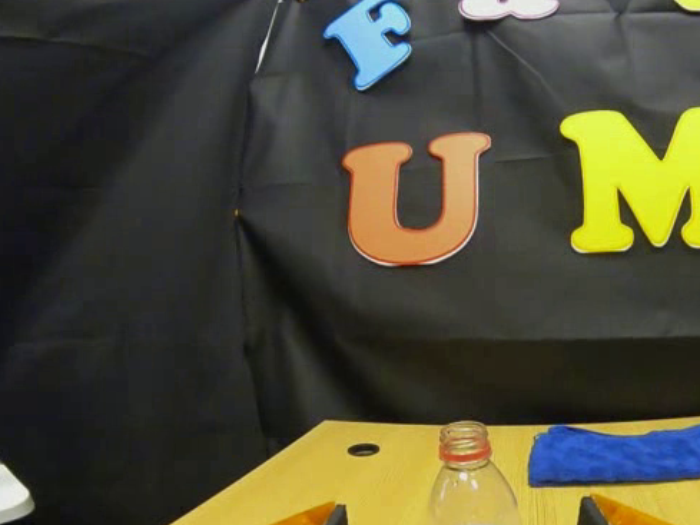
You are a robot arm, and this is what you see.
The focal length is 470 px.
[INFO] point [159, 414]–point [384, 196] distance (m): 0.593
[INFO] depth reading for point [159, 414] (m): 0.715
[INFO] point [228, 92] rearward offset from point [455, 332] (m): 0.216
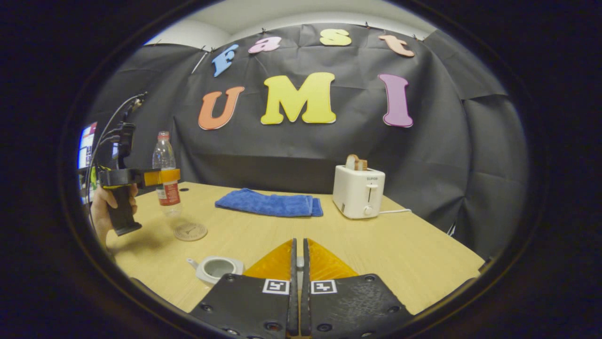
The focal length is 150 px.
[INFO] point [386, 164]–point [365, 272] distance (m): 0.551
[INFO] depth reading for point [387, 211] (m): 0.475
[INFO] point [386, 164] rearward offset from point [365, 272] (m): 0.396
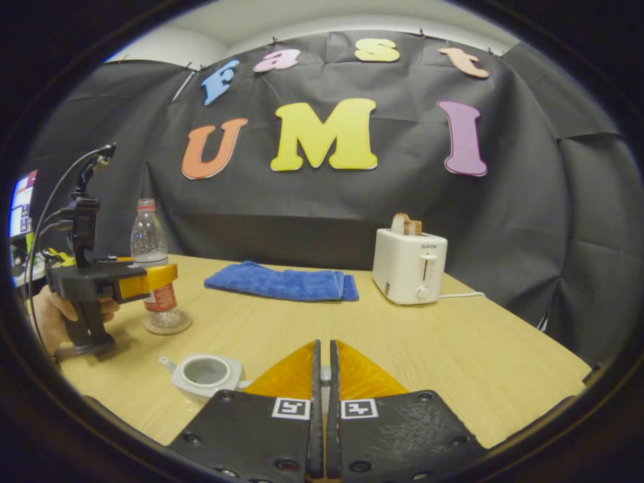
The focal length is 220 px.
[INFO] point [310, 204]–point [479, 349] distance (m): 0.623
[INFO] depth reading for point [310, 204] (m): 0.696
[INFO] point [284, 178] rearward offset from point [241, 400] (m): 0.648
